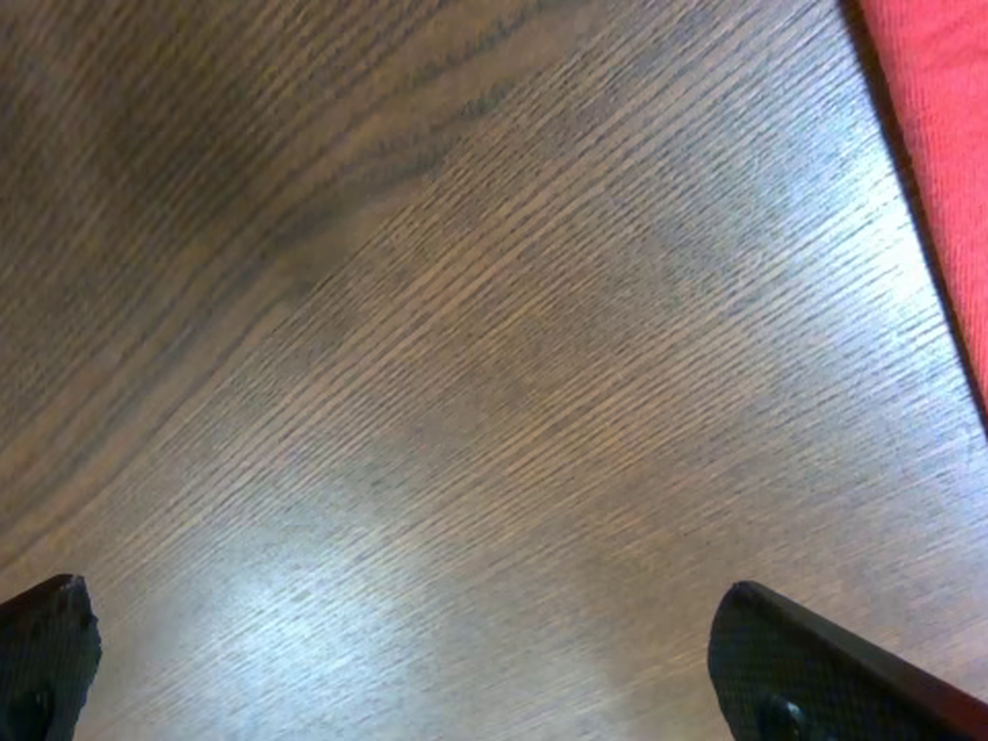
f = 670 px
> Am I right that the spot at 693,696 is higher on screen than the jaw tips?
no
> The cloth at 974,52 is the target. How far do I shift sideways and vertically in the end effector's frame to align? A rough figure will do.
11 centimetres to the right, then 7 centimetres up
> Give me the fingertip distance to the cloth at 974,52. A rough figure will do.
15 centimetres
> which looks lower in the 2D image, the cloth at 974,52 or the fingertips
the fingertips
